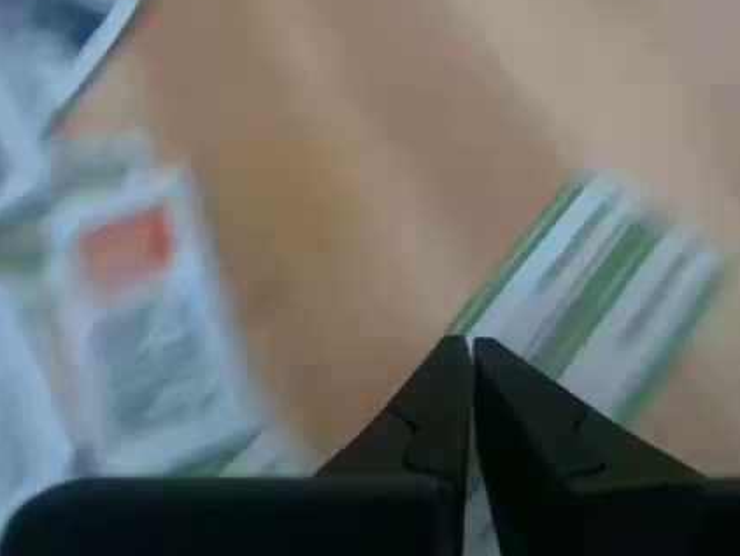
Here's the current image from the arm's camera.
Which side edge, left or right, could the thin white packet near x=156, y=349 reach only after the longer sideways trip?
Right
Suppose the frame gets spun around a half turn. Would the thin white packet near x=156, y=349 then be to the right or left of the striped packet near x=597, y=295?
Right
